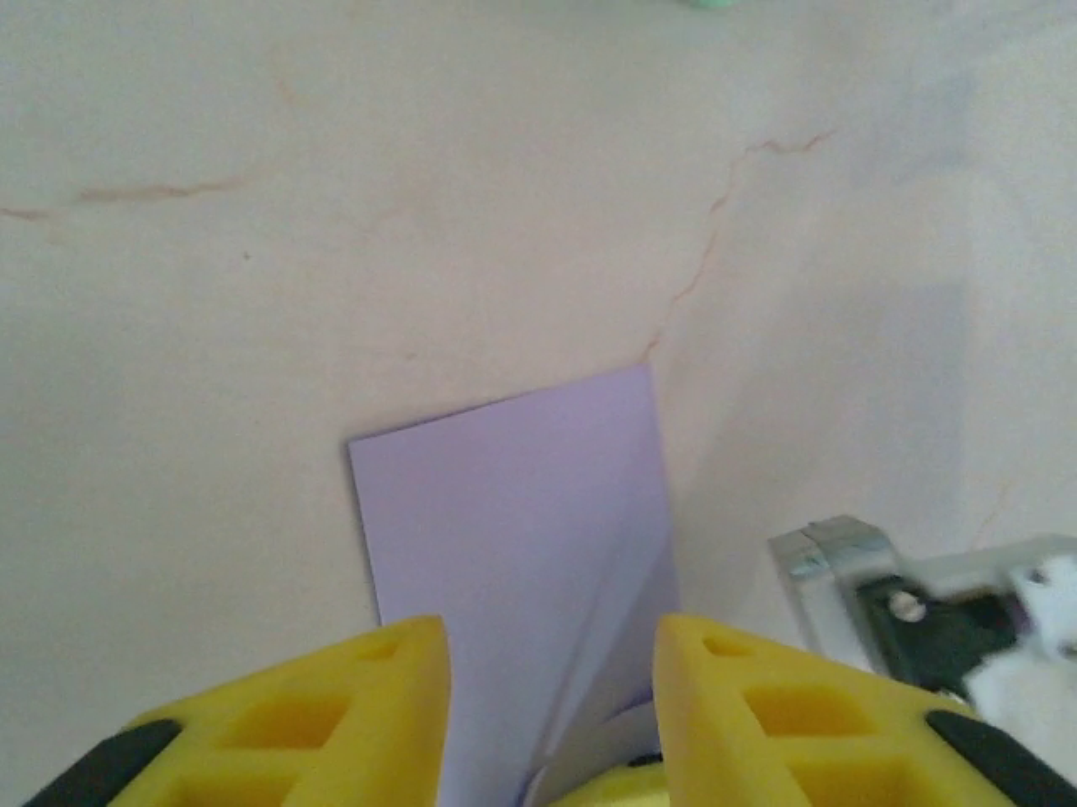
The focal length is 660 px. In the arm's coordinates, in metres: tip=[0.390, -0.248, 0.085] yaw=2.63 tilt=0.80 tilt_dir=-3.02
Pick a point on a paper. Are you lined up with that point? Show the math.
Paper: at (505, 505)
Where the gripper would land if it went straight down: (355, 561)
Gap right in the picture ≈ 0.039 m
Gap up in the picture ≈ 0.007 m
Picture right, in the arm's axes = (cos(yaw), sin(yaw)) = (cos(2.63), sin(2.63)) = (-0.872, 0.490)
Picture up, in the arm's axes = (-sin(yaw), cos(yaw)) = (-0.490, -0.872)
Move = gap right * picture right + gap up * picture up = 0.039 * (-0.872, 0.490) + 0.007 * (-0.490, -0.872) = (-0.037, 0.013) m
Target = tip + move = (0.390, -0.248) + (-0.037, 0.013) = (0.353, -0.235) m
Length of the move = sqrt((-0.037)^2 + 0.013^2) = 0.039 m
Lined up (within 0.02 m)? 0.039 >= 0.02, so no
